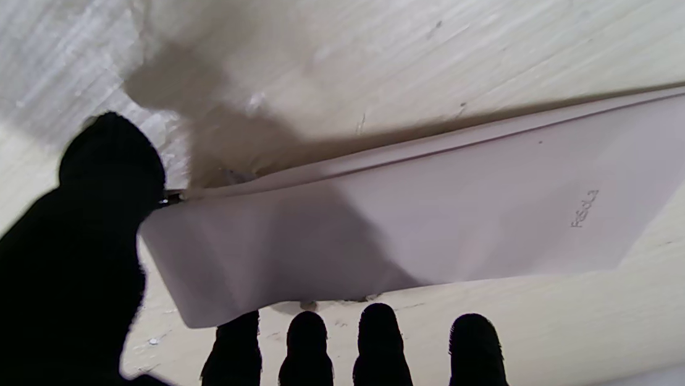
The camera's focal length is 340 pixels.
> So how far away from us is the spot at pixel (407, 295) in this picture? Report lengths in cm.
Its depth is about 17.9 cm.
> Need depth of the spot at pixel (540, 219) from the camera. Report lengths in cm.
About 13.5 cm from the camera.
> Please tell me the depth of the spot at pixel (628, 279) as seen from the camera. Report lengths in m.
The camera is 0.181 m from the spot at pixel (628, 279).
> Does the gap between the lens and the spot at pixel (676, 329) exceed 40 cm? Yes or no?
No.
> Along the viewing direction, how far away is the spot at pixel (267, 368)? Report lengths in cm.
23.7 cm, roughly.
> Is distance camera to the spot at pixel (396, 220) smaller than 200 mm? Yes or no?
Yes.
